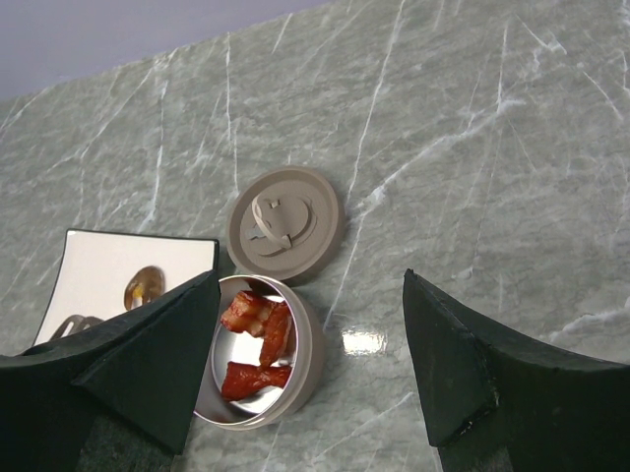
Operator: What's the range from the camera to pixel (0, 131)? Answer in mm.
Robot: 634 mm
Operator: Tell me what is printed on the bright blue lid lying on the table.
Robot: The lid on the table is not bright blue but a dull grey-brown, and no printing can be made out on it.
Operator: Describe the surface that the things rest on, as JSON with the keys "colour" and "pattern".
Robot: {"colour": "grey", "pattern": "marble-like with pale veins"}
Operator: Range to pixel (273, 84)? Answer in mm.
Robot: 450 mm
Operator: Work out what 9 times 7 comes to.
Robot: It comes to 63.
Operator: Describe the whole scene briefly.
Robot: A round container holding a few reddish-brown pieces that look like food sits on a grey, veined surface, with a round lid lying just beyond it. To the left is a flat white item with a shiny, spoon-like metal object on it. Two dark gripper fingers reach in from the bottom of the view.
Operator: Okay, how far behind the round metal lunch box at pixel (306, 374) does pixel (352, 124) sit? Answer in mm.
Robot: 114 mm
